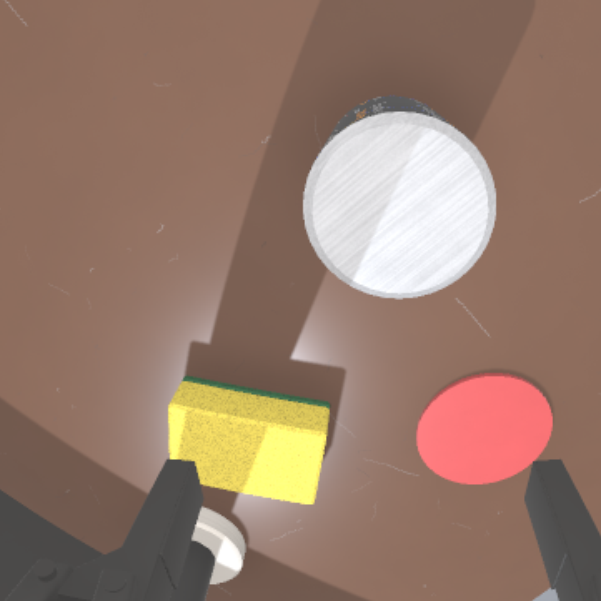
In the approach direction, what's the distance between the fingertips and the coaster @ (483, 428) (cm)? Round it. 21 cm
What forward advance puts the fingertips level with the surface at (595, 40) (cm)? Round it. 21 cm
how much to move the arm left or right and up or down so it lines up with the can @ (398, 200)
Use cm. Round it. right 1 cm, up 4 cm
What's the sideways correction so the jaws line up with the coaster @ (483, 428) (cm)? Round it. right 8 cm
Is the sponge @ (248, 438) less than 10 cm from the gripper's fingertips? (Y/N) N
